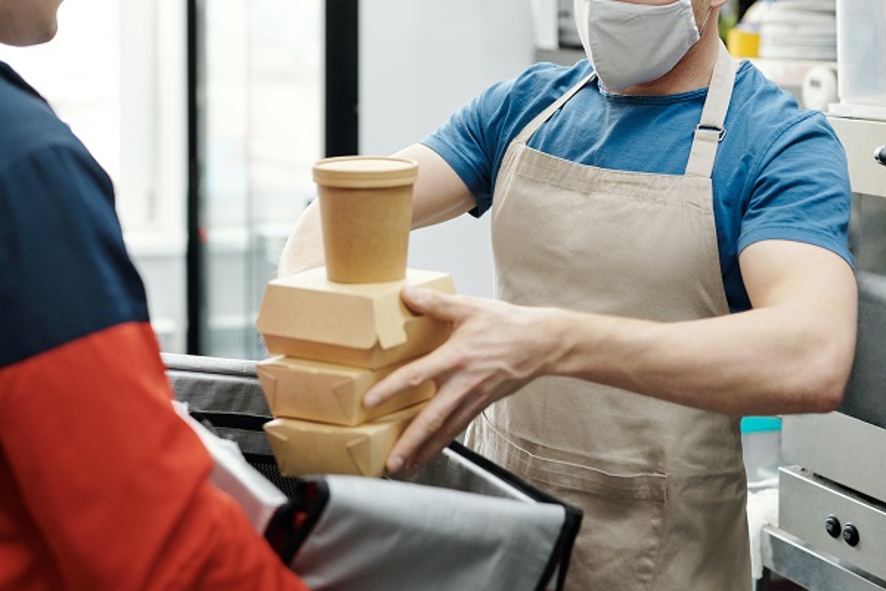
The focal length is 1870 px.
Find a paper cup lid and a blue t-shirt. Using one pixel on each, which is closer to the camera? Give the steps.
Paper cup lid: at (365, 172), depth ≈ 163.1 cm
Blue t-shirt: at (659, 139), depth ≈ 205.5 cm
Compare the depths: 163.1 < 205.5
Answer: paper cup lid
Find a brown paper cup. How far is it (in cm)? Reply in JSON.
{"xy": [365, 216], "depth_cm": 165.2}
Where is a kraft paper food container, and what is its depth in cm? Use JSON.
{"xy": [349, 319], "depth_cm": 163.0}
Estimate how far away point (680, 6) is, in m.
2.00
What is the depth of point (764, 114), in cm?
199.8
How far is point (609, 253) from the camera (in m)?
2.03
